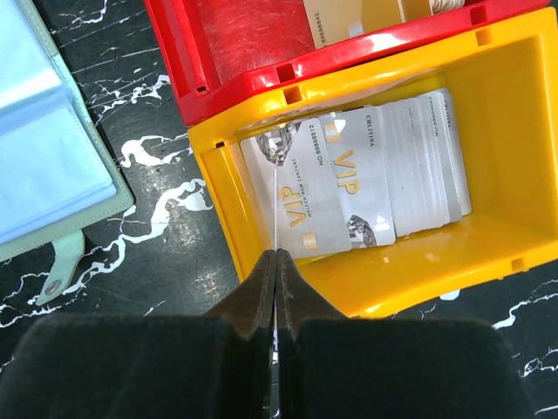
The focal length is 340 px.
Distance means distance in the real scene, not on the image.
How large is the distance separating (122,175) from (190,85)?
0.275 feet

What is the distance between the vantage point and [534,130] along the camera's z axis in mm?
166

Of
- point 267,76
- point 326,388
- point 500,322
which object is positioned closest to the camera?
point 326,388

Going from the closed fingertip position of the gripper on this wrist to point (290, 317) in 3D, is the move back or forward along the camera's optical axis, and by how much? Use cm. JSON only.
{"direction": "back", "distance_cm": 7.2}

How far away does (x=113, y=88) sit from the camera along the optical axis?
21.5 centimetres

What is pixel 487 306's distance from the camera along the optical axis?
10.35 inches

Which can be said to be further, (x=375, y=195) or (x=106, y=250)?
(x=106, y=250)

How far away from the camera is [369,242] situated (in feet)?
0.71

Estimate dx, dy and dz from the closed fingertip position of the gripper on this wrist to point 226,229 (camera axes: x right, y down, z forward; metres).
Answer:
(-0.030, -0.010, 0.052)

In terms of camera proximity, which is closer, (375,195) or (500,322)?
(375,195)

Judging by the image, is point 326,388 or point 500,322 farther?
point 500,322

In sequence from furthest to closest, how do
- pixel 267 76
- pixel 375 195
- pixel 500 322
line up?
pixel 500 322 → pixel 375 195 → pixel 267 76

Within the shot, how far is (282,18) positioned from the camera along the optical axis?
0.21m

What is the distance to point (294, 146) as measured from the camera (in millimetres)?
209

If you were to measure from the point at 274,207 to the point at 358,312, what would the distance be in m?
0.08

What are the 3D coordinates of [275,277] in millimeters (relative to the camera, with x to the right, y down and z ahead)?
(-1, 21, 110)

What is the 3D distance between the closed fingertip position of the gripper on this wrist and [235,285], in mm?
105

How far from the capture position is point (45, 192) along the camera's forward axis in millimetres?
217

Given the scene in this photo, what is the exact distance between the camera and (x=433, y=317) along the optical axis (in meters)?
0.26

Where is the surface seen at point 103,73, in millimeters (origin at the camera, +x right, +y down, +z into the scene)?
(-111, -88, 213)

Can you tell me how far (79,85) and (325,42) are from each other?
0.16 meters

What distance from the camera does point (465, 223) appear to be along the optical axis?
0.22m

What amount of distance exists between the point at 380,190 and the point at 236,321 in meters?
0.16

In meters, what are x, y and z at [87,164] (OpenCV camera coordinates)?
(-0.122, -0.031, 0.216)

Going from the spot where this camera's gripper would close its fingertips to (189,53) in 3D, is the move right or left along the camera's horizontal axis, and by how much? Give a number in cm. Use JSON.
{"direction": "left", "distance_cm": 4.4}

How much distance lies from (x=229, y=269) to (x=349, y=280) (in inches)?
3.46

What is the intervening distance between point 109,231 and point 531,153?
255 millimetres
